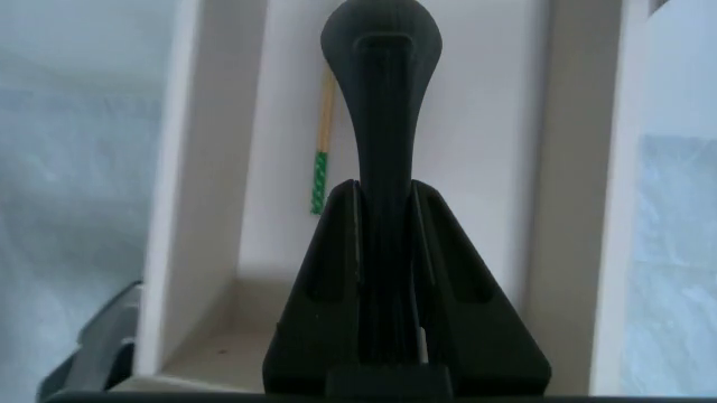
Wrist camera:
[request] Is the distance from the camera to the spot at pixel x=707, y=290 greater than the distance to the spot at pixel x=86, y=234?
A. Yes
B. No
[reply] B
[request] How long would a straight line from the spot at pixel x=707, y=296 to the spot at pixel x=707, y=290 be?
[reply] 11 mm
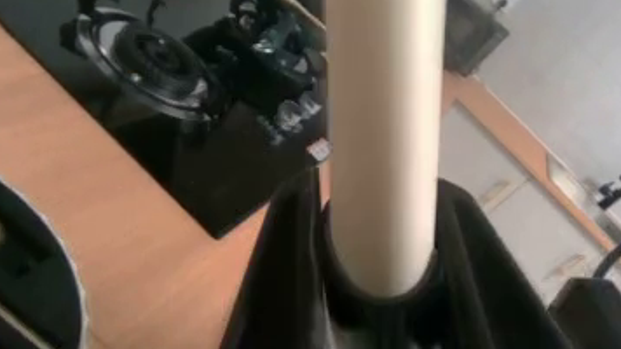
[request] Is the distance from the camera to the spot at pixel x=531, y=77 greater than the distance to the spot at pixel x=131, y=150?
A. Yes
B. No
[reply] A
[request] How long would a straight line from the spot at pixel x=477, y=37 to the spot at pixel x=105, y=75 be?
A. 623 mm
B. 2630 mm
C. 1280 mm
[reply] C
